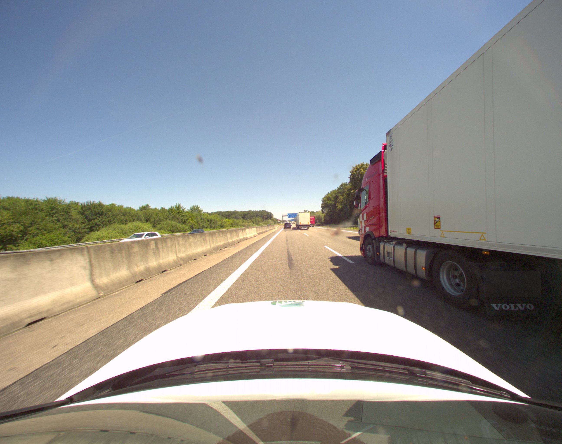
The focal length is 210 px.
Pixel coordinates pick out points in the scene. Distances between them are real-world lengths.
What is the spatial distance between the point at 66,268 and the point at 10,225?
50267 mm

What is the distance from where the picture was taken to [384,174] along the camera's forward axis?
639 centimetres

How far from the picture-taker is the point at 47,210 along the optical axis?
4279 centimetres

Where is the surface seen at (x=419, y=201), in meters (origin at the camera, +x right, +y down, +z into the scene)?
(2.90, -0.40, 4.54)

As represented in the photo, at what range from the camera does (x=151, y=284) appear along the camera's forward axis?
5502 millimetres

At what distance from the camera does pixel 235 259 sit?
30.0 ft

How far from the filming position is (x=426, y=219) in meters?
4.32

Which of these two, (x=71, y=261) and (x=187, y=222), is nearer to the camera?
(x=71, y=261)

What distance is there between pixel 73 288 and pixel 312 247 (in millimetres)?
10586

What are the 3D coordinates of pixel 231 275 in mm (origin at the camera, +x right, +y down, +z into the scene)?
(-1626, 1668, 6443)

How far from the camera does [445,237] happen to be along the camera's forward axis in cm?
380

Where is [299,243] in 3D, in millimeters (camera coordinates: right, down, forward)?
(1077, 1673, 16002)

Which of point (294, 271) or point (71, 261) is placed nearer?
point (71, 261)

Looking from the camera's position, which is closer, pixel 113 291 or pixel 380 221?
pixel 113 291

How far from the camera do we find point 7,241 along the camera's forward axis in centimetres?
3392

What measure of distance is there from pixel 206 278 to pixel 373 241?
544cm

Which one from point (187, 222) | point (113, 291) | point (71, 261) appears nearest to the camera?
point (71, 261)

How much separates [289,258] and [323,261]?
1492mm

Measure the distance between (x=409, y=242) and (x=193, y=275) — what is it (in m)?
6.18

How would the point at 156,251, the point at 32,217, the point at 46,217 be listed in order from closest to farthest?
the point at 156,251, the point at 32,217, the point at 46,217

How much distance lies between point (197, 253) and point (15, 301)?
6.55 metres

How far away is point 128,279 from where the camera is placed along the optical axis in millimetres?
5552

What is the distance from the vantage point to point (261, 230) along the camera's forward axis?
34729mm
